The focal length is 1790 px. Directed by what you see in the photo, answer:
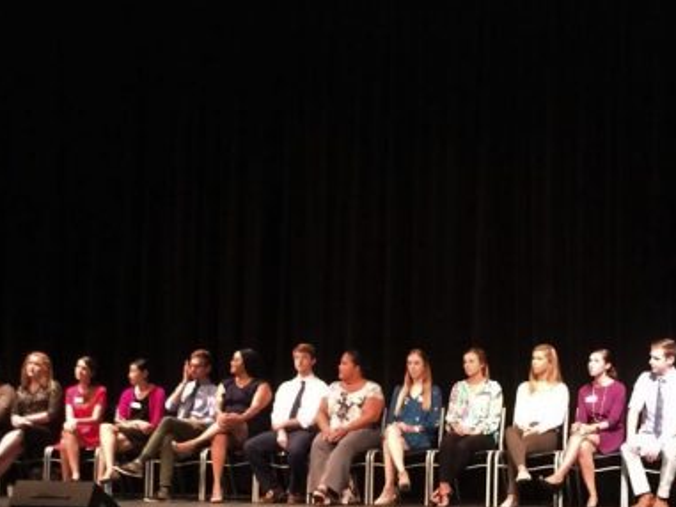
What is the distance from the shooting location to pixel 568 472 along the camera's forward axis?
29.7ft

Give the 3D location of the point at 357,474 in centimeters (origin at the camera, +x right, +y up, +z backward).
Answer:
(11, -121, -979)

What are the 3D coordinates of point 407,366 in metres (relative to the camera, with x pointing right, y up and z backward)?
(0.38, -0.62, -9.81)

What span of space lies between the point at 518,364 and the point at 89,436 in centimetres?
243

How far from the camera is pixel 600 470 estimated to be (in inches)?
361

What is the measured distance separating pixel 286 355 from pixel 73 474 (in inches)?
55.7

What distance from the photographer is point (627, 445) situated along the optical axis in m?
8.74

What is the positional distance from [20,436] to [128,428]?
70cm

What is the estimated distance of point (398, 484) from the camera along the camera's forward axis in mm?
9140

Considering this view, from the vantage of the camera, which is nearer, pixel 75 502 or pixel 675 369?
pixel 75 502

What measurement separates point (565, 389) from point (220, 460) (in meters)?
1.88

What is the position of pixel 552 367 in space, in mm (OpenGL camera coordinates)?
(1096, -585, -9119)

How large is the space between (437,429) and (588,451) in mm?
891

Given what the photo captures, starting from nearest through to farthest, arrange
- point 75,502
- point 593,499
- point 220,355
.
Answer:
point 75,502, point 593,499, point 220,355

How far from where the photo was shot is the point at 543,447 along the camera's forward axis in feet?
29.3

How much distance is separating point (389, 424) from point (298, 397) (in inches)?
21.6

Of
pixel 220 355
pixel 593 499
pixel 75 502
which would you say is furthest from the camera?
pixel 220 355

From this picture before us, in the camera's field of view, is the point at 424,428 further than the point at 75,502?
Yes

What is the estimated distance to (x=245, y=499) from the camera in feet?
32.2

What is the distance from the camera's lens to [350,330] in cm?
1031

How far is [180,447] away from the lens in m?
9.62

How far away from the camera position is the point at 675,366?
30.5ft

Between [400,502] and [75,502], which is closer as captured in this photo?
[75,502]
